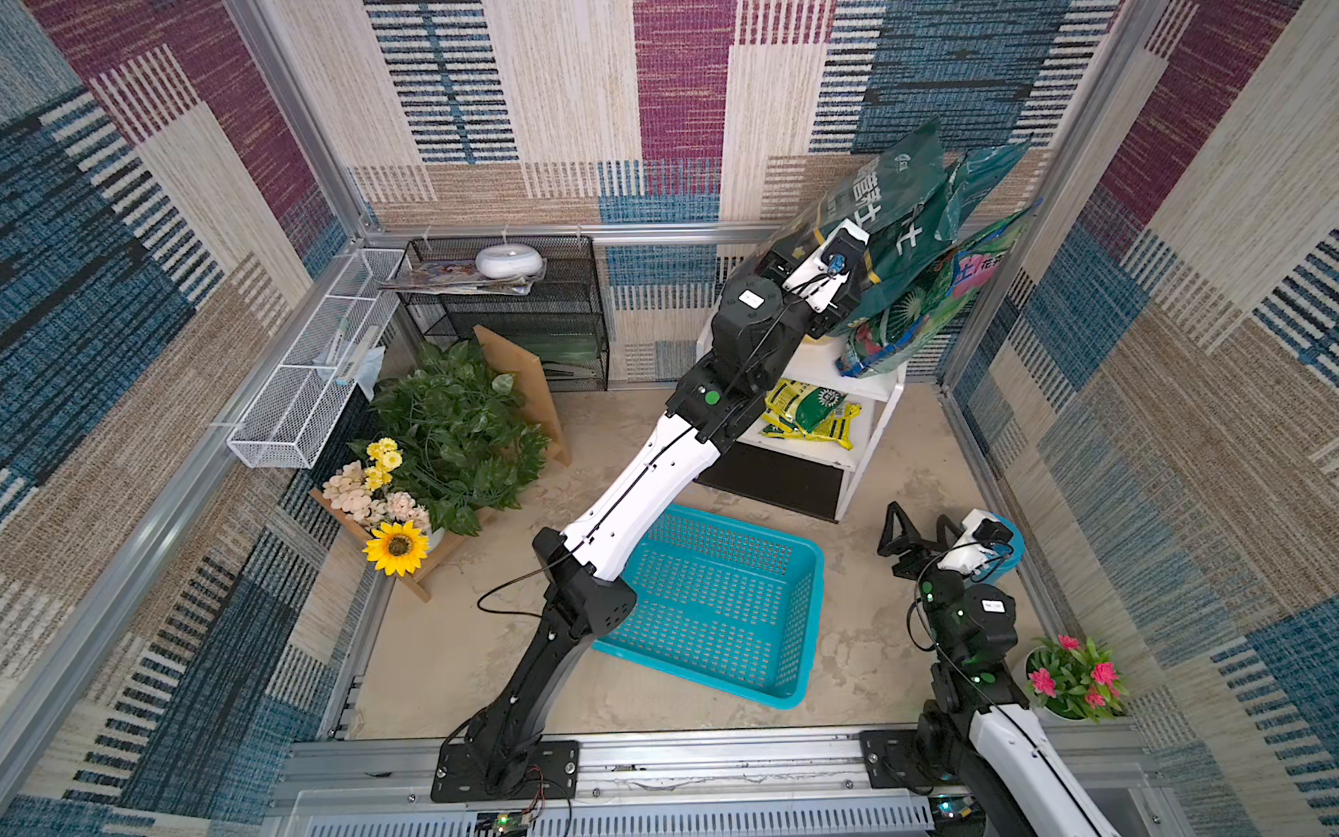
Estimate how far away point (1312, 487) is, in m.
0.552
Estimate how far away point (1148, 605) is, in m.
0.754
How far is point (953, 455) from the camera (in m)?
1.108
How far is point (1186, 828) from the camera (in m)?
0.706
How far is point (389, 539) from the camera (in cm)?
70.8
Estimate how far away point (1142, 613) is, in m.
0.761
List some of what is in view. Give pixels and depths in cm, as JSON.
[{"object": "magazines on rack", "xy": [454, 275], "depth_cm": 92.7}, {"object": "pink and yellow flower bouquet", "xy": [358, 489], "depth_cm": 75.7}, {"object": "yellow sunflower", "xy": [397, 548], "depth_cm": 71.7}, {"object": "green leafy plant", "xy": [446, 416], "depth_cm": 83.8}, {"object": "wooden plant stand", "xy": [420, 580], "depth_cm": 86.4}, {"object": "white round device", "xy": [507, 260], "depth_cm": 87.8}]
